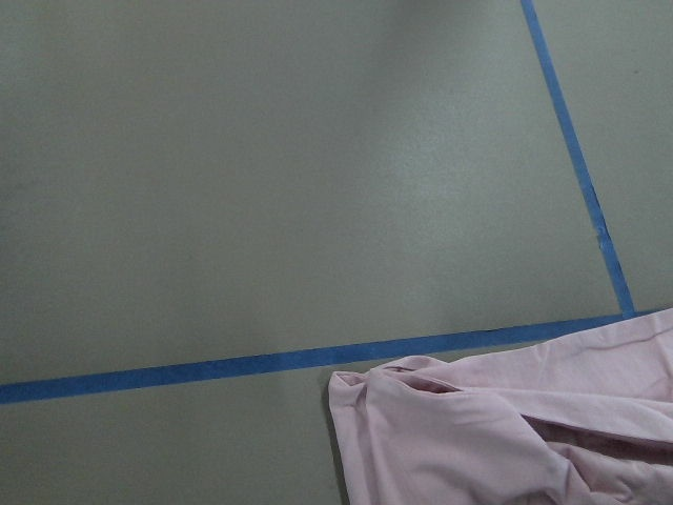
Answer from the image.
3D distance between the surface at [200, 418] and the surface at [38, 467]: 81 mm
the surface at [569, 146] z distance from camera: 343 mm
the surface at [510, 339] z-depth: 293 mm
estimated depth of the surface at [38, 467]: 243 mm
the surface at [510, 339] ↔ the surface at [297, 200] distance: 154 mm
